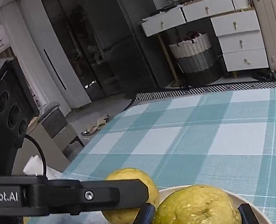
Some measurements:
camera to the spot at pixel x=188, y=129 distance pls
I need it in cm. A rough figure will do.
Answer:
About 34 centimetres.
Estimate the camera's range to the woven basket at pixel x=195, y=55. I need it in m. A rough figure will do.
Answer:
About 1.58 metres.
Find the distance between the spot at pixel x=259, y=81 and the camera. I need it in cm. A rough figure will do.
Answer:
About 132 centimetres.
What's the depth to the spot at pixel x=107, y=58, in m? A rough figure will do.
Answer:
About 2.18 metres.
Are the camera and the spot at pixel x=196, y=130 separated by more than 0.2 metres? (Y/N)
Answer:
Y.
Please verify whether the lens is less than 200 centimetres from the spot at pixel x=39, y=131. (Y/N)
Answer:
Y.
